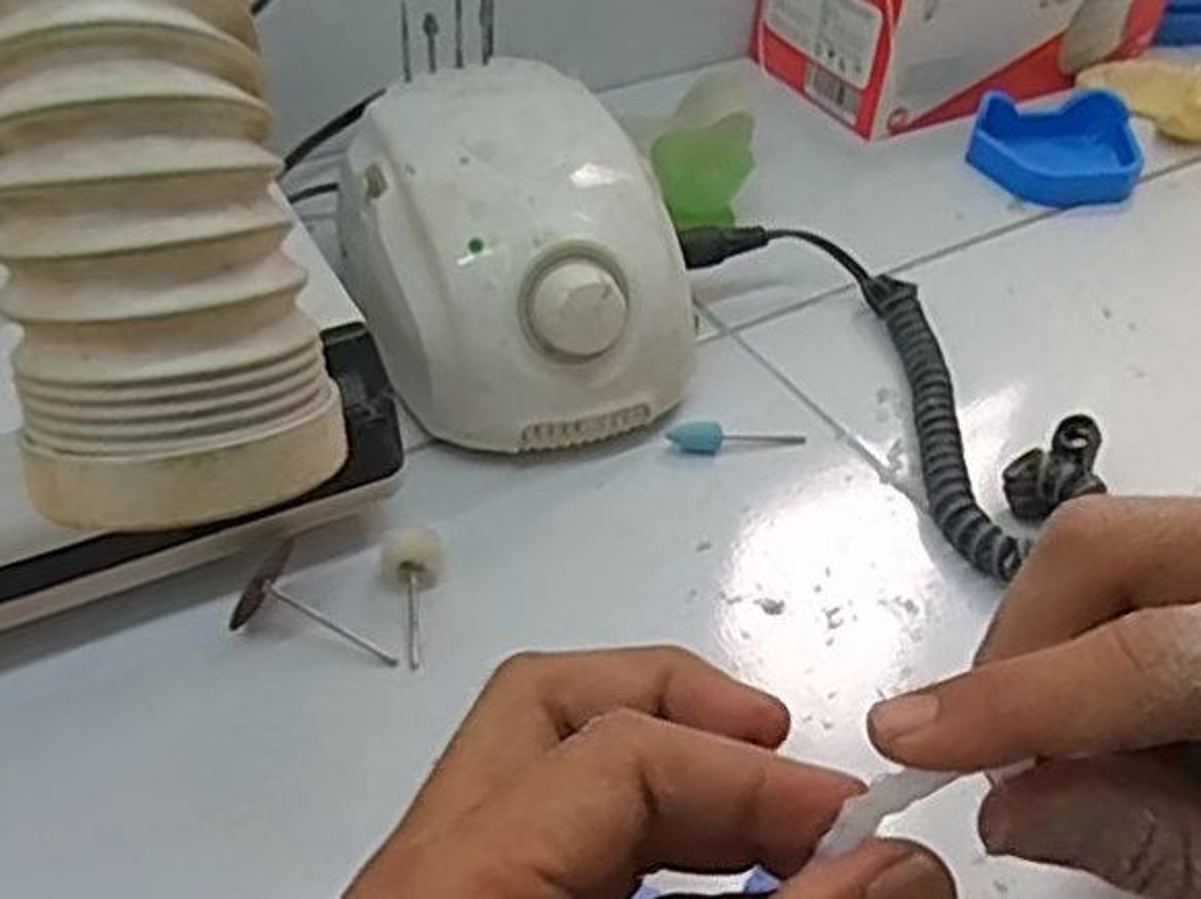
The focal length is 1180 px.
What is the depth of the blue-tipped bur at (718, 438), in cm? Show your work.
Edge pixels: (666, 438), (806, 438)
Actual size ≈ 4.9 cm
Size in pixels = 806 − 666 = 140 px
Depth = focal length × actual size / size in pixels = 1180 × 4.9 / 140 = 41.3 cm
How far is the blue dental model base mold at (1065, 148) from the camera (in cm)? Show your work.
Edge pixels: (965, 154), (1141, 149)
Actual size ≈ 8.4 cm
Size in pixels = √((1141 − 965)² + (154 − 149)²) = 176 px
Depth = focal length × actual size / size in pixels = 1180 × 8.4 / 176 = 56.3 cm
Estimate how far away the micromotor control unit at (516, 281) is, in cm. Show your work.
Edge pixels: (516, 58), (516, 453)
Actual size ≈ 14.0 cm
Size in pixels = 453 − 58 = 395 px
Depth = focal length × actual size / size in pixels = 1180 × 14.0 / 395 = 41.8 cm
